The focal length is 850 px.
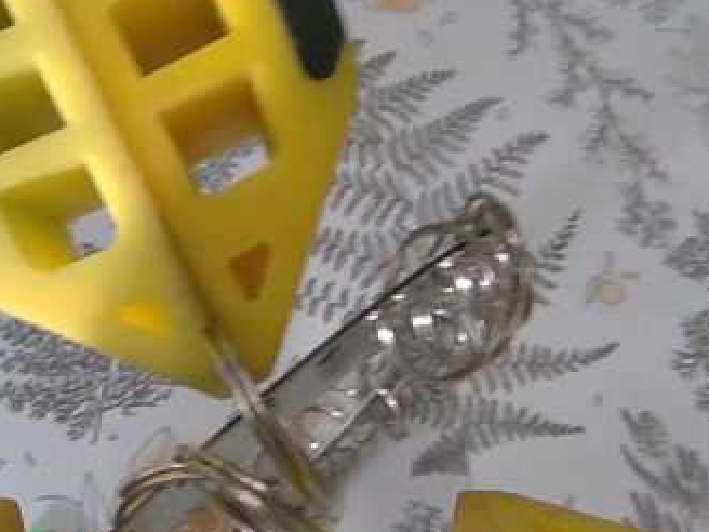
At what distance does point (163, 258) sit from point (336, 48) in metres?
0.028

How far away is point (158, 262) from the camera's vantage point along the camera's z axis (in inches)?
3.40

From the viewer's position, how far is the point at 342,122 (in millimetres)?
90

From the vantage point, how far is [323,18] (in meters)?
0.085

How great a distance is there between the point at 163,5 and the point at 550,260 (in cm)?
20.3

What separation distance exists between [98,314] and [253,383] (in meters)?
0.019

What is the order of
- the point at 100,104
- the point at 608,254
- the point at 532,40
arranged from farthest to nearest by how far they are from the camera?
the point at 532,40, the point at 608,254, the point at 100,104

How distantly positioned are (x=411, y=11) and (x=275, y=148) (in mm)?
231

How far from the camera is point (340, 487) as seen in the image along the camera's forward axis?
23.4 centimetres

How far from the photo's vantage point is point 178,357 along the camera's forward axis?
90mm

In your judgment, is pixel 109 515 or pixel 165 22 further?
pixel 109 515

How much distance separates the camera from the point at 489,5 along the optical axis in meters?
0.307

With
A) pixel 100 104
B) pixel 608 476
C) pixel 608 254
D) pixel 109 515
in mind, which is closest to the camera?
pixel 100 104

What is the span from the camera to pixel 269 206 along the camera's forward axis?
0.292 ft

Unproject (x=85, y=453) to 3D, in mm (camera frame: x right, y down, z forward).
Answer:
(-75, 52, 229)

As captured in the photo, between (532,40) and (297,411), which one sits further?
(532,40)

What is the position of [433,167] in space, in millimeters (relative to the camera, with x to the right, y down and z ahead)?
(25, -32, 277)

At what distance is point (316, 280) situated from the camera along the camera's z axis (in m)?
0.257

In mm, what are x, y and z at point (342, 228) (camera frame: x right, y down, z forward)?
(-4, -12, 266)

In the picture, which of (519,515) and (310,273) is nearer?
(519,515)

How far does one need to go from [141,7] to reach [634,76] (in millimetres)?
250

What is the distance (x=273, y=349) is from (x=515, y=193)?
194mm

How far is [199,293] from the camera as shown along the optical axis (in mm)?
89
